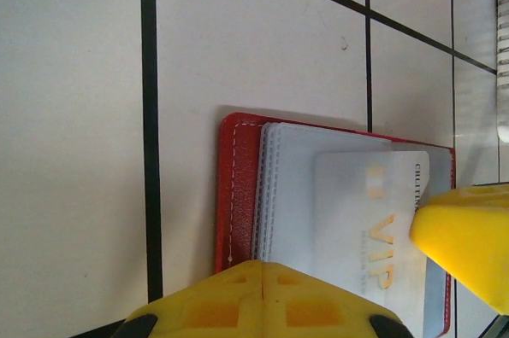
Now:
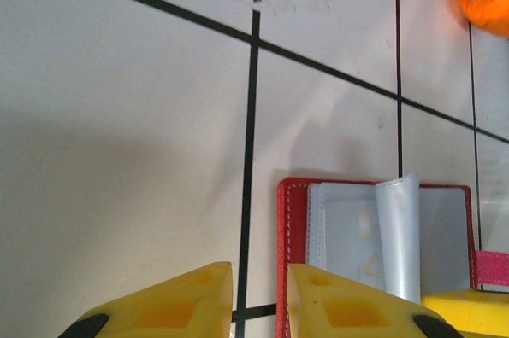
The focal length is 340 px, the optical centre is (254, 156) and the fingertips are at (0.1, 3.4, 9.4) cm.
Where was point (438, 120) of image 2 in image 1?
[413, 43]
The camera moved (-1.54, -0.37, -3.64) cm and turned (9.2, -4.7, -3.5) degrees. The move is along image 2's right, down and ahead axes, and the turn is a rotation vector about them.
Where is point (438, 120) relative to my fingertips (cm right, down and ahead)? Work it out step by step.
Match in image 1: (413, 43)
Lens distortion: small, but there's too little parallax to triangulate reliably
Depth by eye ≈ 21.2 cm
Right of the camera = (x - centre x) * depth / focal length = (438 - 254) * 21.2 / 340 = 11.5 cm
Down from the camera = (y - centre y) * depth / focal length = (120 - 156) * 21.2 / 340 = -2.2 cm
From the fingertips = (right, down, depth) - fingertips = (11.5, -2.2, 21.2) - (0.1, 3.4, 9.4) = (11.4, -5.6, 11.8) cm
Between the fingers? no
